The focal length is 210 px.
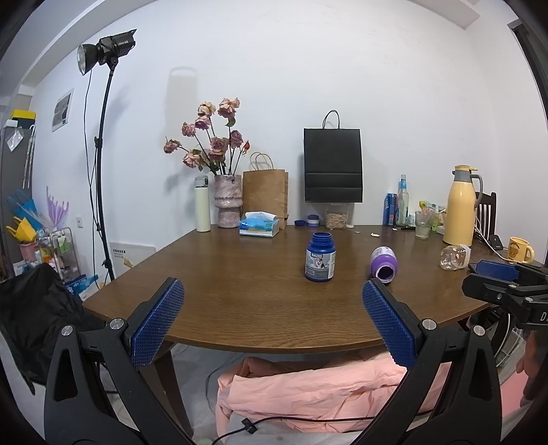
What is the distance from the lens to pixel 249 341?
0.25 metres

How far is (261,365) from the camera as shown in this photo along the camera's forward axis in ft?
1.19

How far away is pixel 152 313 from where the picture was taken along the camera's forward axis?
0.07 m

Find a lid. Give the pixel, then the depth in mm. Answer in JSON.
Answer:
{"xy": [299, 223], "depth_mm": 991}

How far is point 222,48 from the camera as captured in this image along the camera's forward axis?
2.870 ft

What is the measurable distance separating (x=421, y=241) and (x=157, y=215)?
4.270 ft

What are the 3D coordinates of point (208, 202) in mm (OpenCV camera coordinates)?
(-270, -68, 867)

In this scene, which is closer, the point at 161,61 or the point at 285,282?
the point at 285,282

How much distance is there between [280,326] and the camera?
0.944 ft

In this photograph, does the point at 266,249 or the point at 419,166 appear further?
the point at 419,166

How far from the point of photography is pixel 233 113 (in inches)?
27.41

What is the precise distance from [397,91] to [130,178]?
1.61 meters

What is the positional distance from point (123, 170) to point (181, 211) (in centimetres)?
49.3

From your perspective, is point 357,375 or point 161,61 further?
point 161,61

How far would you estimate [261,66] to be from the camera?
89.1 centimetres

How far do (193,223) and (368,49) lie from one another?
1398 mm

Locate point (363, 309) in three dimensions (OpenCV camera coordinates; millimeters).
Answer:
(156, 157, 315)

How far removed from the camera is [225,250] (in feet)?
2.09
